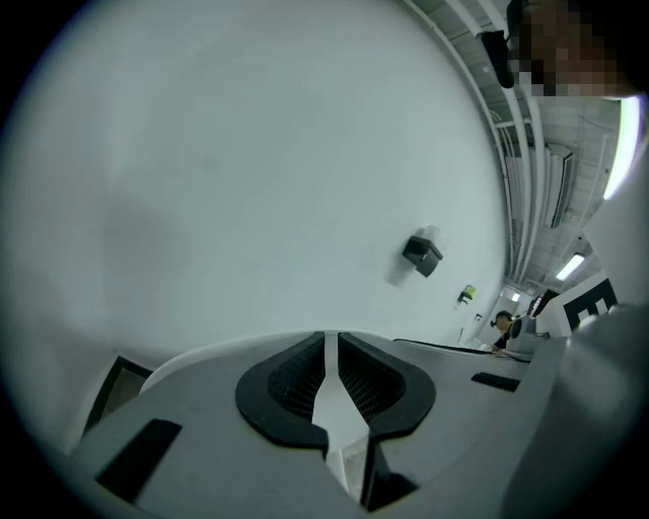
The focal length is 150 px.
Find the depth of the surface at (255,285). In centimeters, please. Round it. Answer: Looks like 44 cm.
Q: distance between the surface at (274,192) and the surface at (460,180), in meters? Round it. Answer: ~1.04 m
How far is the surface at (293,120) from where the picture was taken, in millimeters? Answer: Approximately 334 mm.
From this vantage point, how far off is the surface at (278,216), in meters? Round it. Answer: Its depth is about 0.41 m.
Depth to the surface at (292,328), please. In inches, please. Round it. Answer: 21 in from the camera.
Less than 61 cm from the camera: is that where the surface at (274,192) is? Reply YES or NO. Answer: YES.
